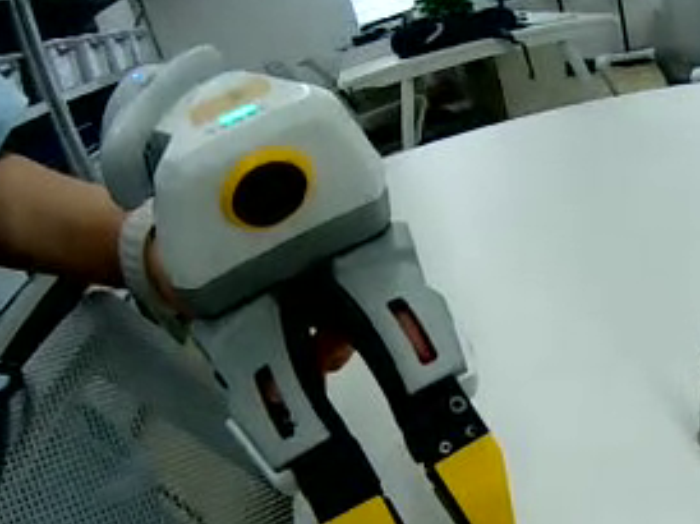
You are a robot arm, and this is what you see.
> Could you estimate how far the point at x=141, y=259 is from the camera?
Roughly 9.8 inches from the viewpoint.
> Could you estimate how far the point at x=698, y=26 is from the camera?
Roughly 77.7 inches from the viewpoint.
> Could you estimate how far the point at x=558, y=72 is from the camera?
Roughly 100.1 inches from the viewpoint.
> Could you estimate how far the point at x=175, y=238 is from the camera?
Roughly 6.2 inches from the viewpoint.
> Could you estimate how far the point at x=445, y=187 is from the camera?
Roughly 24.5 inches from the viewpoint.
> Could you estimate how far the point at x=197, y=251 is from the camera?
Roughly 6.4 inches from the viewpoint.
